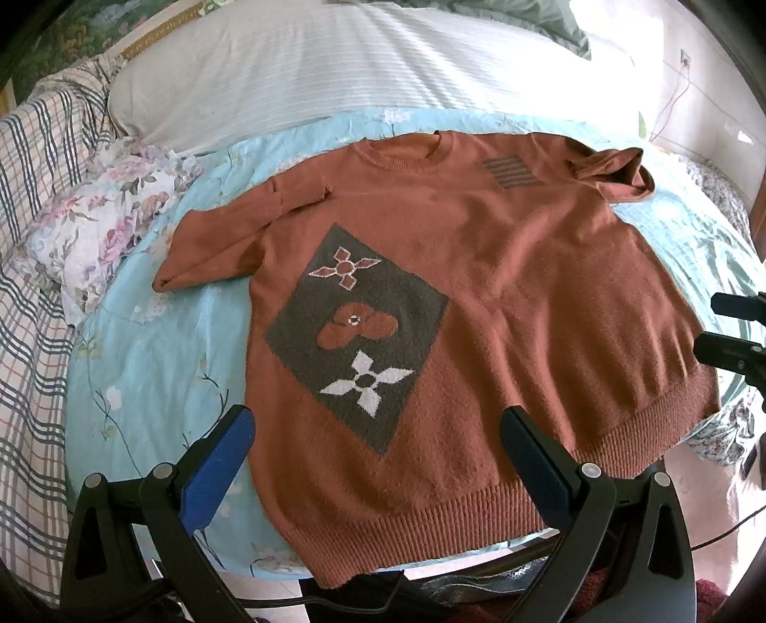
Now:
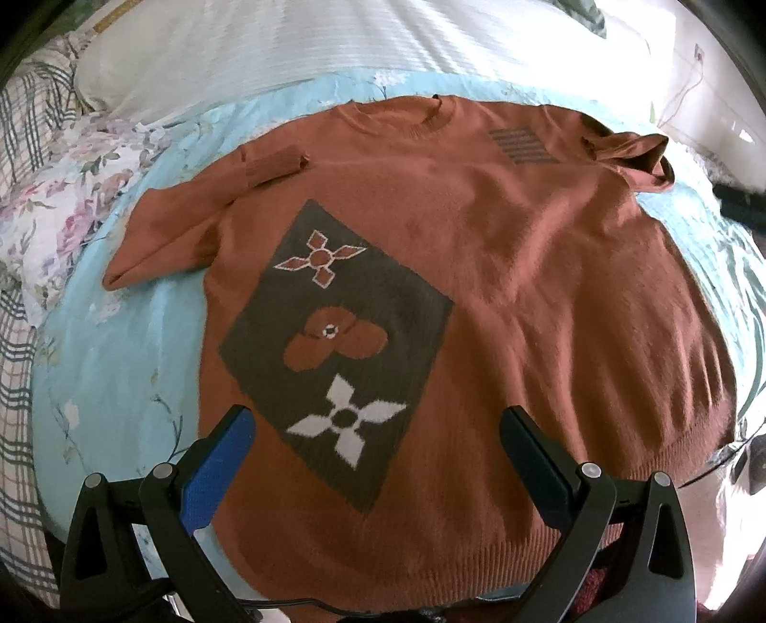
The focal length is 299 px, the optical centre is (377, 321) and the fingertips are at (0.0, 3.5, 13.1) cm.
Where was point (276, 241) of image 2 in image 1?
[309, 255]
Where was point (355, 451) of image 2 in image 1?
[373, 404]
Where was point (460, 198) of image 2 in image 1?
[455, 219]
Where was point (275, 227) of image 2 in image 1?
[307, 245]
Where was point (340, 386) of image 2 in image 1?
[362, 358]
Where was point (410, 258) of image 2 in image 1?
[415, 267]
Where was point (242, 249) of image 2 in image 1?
[282, 261]
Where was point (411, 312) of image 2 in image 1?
[416, 306]
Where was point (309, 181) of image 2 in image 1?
[333, 209]
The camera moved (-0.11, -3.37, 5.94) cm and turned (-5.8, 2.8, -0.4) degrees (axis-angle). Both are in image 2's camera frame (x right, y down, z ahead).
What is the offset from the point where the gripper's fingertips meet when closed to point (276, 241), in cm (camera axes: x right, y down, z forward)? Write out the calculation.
In image 1: (309, 255)
Lens distortion: too large to triangulate
Depth ≈ 24.5 cm
Right of the camera ≈ -8.8 cm
Down from the camera ≈ -7.0 cm
From the fingertips = (right, down, depth) − fingertips = (-8.8, -7.0, 24.5) − (0.0, 3.5, 13.1) = (-8.8, -10.5, 11.4) cm
Would closing now pinch that exact spot? no
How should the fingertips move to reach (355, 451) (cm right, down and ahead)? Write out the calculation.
In image 1: (373, 404)
Lens distortion: small
Corrected for the turn = (373, 404) rotated by (5.8, -2.8, 0.4) degrees = (358, 372)
Parallax in y = 372 − 451 = -79 px
Pixels from centre = 372 − 321 = 51 px
Depth = (focal length × move down − pixels from centre × move ahead) / parallax = (299 × (-3.37) − 51 × 5.94) / (-79) = (-1007.63 − 302.94) / (-79) = -1310.57 / (-79) = 16.6 cm
Right of the camera ≈ -1.3 cm
Down from the camera ≈ 7.7 cm
From the fingertips = (right, down, depth) − fingertips = (-1.3, 7.7, 16.6) − (0.0, 3.5, 13.1) = (-1.3, 4.2, 3.5) cm
Would closing now pinch that exact spot? no
